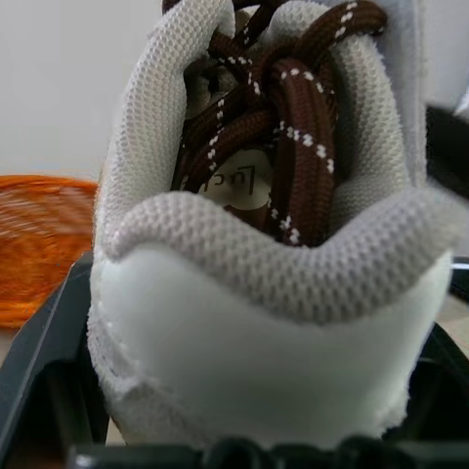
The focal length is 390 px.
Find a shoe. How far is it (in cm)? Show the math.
Pixel: (234, 329)
Edges: (95, 222), (455, 224)
Apparent span = sqrt((455 - 95)^2 + (224 - 222)^2) = 360 px
Actual span: about 5.6 cm
Depth = focal length * actual span / apparent span = 390 * 5.6 / 360 = 6.1 cm
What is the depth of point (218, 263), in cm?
5.7
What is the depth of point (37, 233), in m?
0.44
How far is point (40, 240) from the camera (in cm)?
43.9
